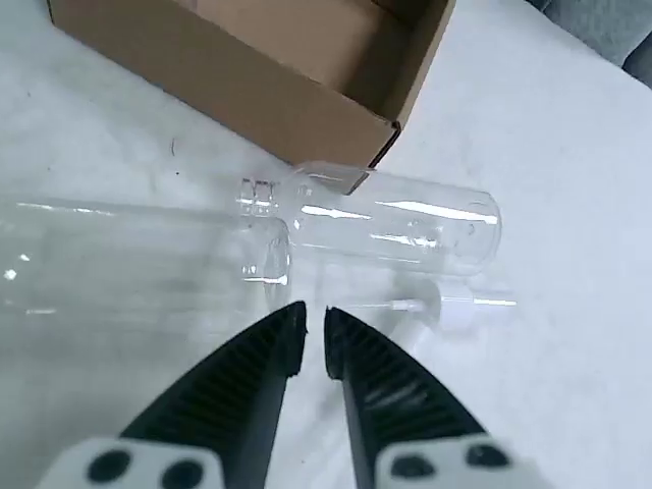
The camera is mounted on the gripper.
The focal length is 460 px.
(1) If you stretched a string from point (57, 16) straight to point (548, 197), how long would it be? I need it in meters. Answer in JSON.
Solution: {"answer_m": 0.283}
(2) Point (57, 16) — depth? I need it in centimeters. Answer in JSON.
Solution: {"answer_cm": 19.1}
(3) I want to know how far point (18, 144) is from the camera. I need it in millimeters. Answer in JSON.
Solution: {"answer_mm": 172}
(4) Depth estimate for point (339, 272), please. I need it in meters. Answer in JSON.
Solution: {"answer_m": 0.209}
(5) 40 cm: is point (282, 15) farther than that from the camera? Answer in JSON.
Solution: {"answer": false}
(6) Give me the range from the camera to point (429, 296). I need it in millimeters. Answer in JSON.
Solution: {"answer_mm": 215}
